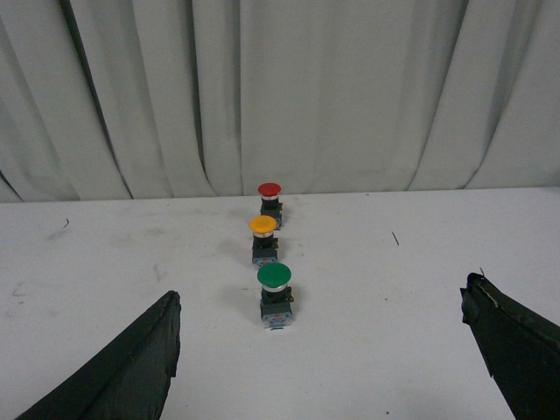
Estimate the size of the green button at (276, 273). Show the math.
Physical span ~ 3.7 cm
Edges: (259, 282), (288, 268)
Span in the image = sqrt((288 - 259)**2 + (282 - 268)**2) = 32 px
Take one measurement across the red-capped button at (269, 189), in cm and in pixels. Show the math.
Physical span ~ 3.6 cm
Edges: (258, 189), (280, 189)
Span in the image = 280 - 258 = 22 px
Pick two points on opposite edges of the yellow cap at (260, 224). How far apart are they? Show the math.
Physical span ~ 3.7 cm
Edges: (249, 224), (276, 224)
Span in the image = 276 - 249 = 27 px
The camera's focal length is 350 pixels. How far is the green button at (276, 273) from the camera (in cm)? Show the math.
Distance = focal length * physical span / span in the image = 350 * 3.7 / 32 = 40.5 cm
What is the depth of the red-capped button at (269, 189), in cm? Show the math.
Distance = focal length * physical span / span in the image = 350 * 3.6 / 22 = 57.3 cm
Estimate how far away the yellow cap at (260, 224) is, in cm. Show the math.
Distance = focal length * physical span / span in the image = 350 * 3.7 / 27 = 48.0 cm
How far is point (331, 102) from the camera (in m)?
0.593
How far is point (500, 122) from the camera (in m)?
0.605
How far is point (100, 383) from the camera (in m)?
0.065
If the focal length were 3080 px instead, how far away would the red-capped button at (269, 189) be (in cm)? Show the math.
Distance = focal length * physical span / span in the image = 3080 * 3.6 / 22 = 504.0 cm
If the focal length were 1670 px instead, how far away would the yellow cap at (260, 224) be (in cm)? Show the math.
Distance = focal length * physical span / span in the image = 1670 * 3.7 / 27 = 228.9 cm
